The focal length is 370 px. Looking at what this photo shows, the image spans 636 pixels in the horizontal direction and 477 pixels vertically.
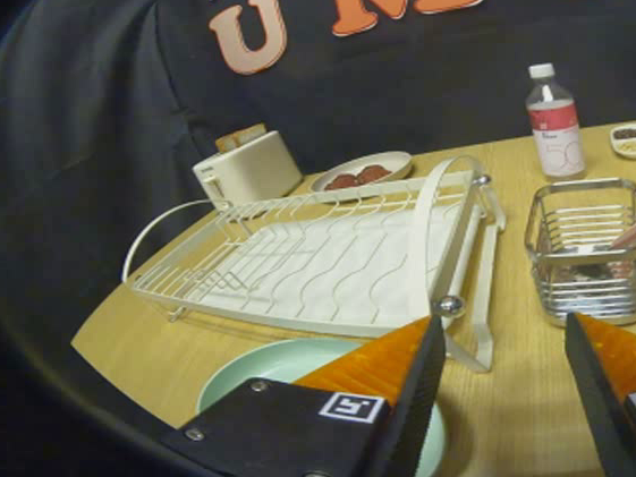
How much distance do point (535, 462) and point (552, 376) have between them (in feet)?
0.249

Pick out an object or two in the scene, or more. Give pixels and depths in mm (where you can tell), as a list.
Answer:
- wire basket [588, 249]
- clear bottle [554, 122]
- white wire dish rack [320, 258]
- white toaster [247, 168]: 720 mm
- pale green plate [269, 366]

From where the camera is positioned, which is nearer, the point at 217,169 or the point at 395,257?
the point at 395,257

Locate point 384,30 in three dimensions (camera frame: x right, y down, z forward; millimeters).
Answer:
(94, -476, 637)

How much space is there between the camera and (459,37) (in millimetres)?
569

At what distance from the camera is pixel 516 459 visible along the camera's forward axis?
0.552 ft

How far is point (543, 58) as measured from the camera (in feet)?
1.668

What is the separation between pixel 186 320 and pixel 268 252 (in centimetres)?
17.7

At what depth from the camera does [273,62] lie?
82.6 centimetres

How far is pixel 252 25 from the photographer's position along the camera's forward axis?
31.22 inches

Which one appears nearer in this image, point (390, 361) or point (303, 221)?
point (390, 361)

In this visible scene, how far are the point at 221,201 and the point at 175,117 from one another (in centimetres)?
55.3

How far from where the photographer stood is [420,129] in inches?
28.80

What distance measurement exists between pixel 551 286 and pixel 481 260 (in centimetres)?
12.7

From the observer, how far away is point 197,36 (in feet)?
2.953

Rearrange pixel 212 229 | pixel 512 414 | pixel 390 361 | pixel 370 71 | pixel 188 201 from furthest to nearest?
1. pixel 188 201
2. pixel 370 71
3. pixel 212 229
4. pixel 512 414
5. pixel 390 361

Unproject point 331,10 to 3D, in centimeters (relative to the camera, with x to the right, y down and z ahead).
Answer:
(-2.7, -54.3, 66.8)

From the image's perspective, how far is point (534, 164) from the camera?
47.1 centimetres
